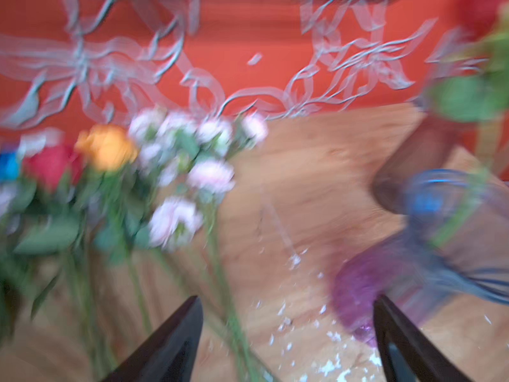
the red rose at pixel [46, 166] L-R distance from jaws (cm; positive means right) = -29.2
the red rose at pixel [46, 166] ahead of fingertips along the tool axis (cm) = 18.1
